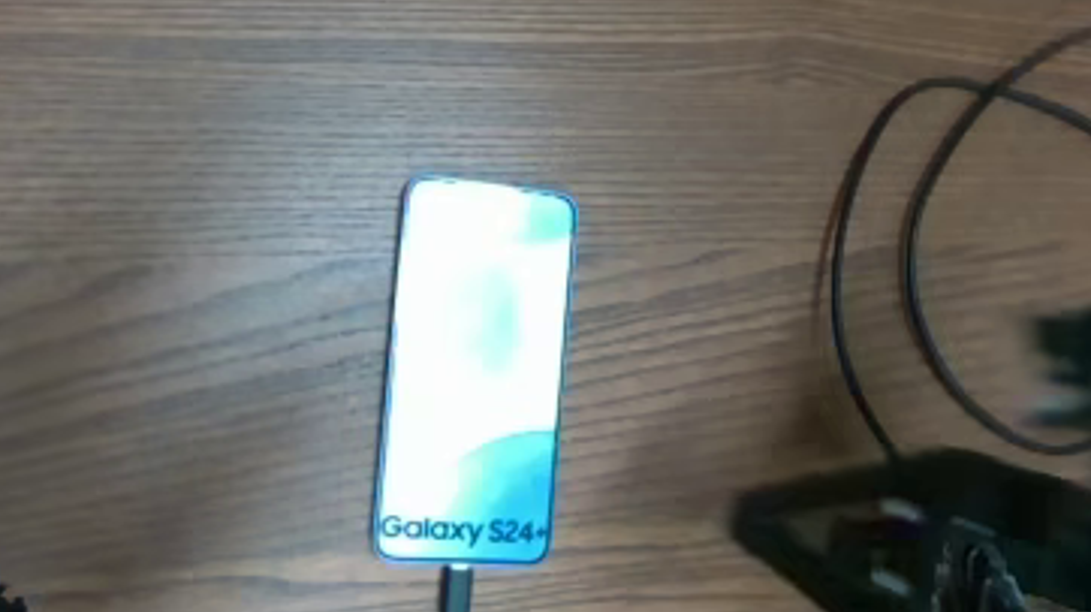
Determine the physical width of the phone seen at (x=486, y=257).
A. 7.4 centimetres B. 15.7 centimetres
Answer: A. 7.4 centimetres
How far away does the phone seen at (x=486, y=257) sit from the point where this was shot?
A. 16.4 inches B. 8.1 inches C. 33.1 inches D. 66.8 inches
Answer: A. 16.4 inches
